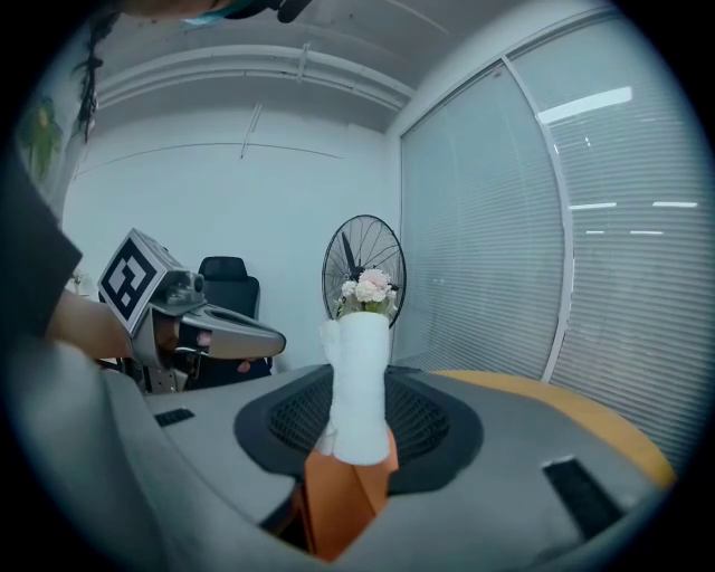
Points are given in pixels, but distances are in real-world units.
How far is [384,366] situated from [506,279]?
33.56 inches

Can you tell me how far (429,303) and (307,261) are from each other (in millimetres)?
1013

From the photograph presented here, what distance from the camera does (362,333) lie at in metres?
0.11

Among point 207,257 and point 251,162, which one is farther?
point 251,162

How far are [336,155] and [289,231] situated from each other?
89.4 centimetres

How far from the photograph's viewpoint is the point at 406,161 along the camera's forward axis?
1.29 m

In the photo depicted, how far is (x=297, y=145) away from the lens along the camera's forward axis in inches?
49.70

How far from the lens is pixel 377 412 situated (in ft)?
0.32

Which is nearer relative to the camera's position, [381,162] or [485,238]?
[485,238]

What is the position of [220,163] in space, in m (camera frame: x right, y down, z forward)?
(-1.189, -1.054, 1.034)

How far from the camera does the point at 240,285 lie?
3.791 ft

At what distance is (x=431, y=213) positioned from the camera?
1.07 metres

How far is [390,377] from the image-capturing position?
97 millimetres

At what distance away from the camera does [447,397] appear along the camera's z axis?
0.06 m

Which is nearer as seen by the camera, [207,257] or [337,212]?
[207,257]

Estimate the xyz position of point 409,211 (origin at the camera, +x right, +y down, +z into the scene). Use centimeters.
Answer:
(43.0, -60.0, 129.1)

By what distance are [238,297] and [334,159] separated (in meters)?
1.50

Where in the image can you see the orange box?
(336, 505)
